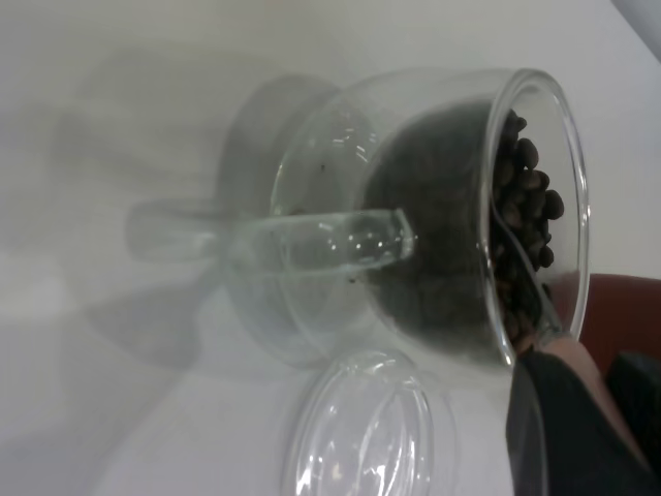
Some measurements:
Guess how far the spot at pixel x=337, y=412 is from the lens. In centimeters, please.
23.7
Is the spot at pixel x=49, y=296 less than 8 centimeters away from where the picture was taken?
nope
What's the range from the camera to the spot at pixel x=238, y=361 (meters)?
0.197
